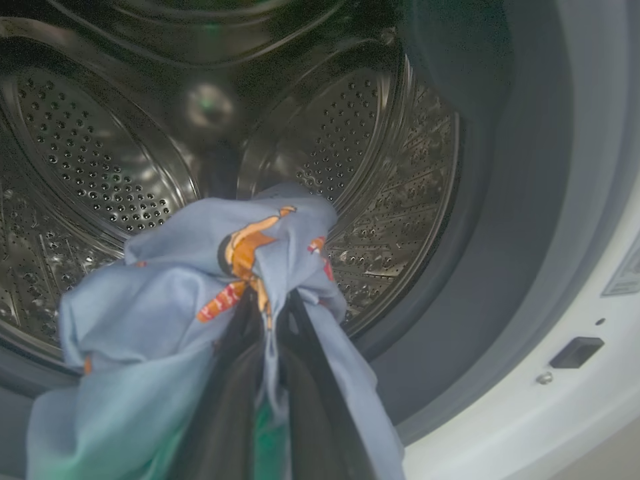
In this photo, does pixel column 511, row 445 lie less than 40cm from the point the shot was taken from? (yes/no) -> Yes
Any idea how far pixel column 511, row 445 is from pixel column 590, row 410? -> ~4.7cm
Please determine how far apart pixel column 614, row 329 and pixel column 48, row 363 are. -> Around 33.0cm.
